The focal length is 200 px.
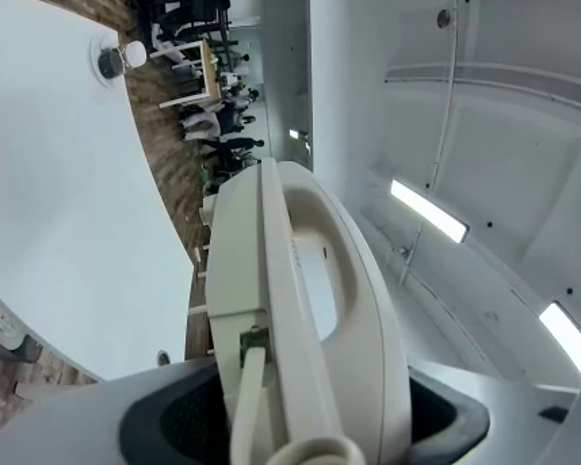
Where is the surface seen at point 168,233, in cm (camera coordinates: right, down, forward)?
(-44.4, -0.3, 69.8)

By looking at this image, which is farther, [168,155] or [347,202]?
[347,202]

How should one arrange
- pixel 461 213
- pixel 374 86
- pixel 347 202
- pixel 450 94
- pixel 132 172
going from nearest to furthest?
pixel 132 172, pixel 450 94, pixel 461 213, pixel 374 86, pixel 347 202

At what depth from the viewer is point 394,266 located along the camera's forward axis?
2.86m

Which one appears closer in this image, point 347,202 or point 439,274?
point 439,274

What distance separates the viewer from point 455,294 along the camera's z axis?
1.96m

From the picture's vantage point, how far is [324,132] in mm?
2985

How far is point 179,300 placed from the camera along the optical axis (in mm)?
639

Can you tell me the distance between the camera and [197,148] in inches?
162.91

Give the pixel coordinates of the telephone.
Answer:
(312,312)

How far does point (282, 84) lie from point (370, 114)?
4.08 m

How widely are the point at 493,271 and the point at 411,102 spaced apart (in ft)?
8.01

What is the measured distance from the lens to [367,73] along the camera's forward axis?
8.515ft

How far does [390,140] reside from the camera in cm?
299.1

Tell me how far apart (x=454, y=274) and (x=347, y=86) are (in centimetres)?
299.9

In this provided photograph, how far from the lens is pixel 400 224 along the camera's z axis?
2.98 m

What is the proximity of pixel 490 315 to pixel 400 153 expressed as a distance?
2551mm

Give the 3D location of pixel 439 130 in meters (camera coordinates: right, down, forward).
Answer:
(1.794, -1.325, 2.056)
